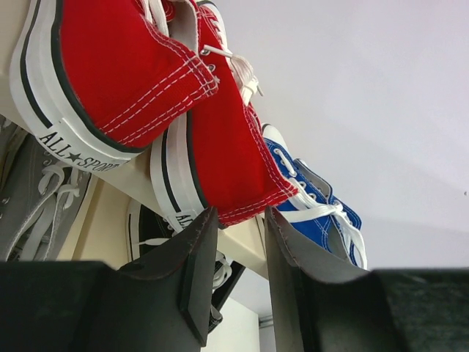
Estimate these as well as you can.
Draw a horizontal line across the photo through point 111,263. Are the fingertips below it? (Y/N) N.
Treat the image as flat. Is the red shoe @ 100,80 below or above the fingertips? In the image, the red shoe @ 100,80 is above the fingertips.
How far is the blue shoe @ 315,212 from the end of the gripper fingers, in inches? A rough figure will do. 6 inches in a straight line.
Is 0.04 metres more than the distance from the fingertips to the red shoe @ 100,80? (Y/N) N.
